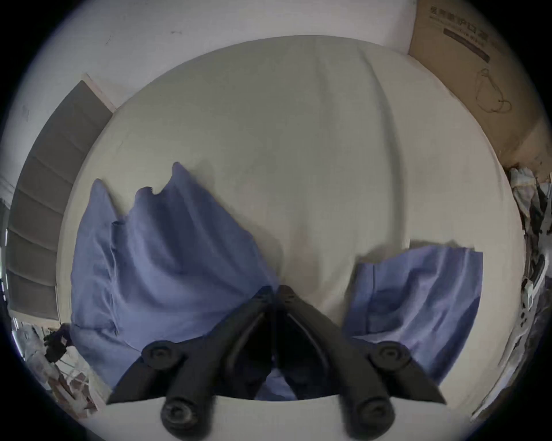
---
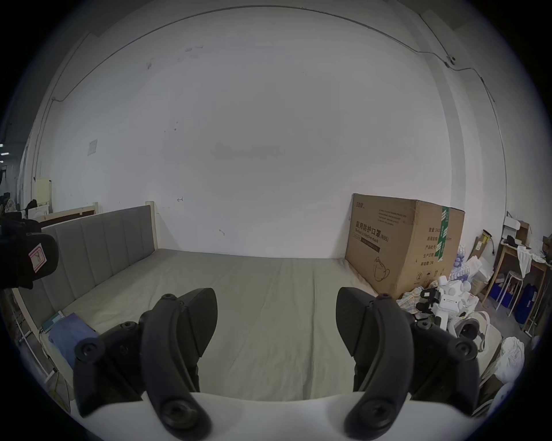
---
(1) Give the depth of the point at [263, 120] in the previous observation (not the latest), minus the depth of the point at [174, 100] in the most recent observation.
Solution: -74.3 centimeters
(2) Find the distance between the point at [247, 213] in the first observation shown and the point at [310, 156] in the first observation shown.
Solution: around 7.4 centimeters
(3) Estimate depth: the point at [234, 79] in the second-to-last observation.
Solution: around 21.3 centimeters
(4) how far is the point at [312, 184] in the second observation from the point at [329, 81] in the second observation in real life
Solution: around 84.6 centimeters
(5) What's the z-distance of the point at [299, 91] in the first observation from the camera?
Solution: around 17.2 centimeters
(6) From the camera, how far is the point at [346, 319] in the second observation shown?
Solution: around 8.5 centimeters
